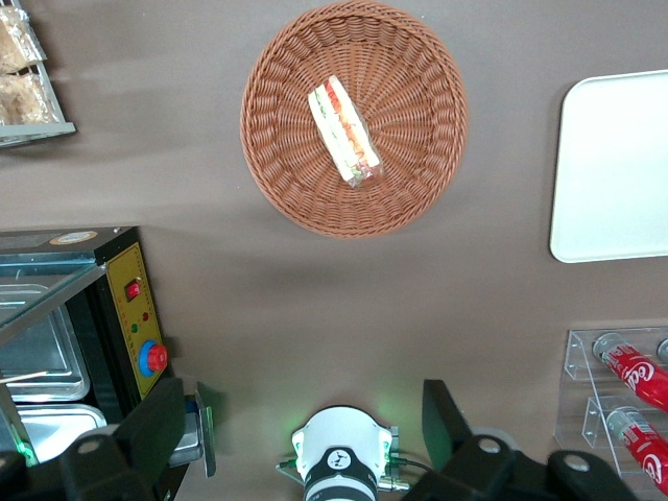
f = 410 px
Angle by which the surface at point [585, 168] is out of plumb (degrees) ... 90
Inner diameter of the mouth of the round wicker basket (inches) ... 10.8
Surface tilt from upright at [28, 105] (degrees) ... 79
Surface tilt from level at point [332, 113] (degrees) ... 46
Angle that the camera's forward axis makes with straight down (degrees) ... 20
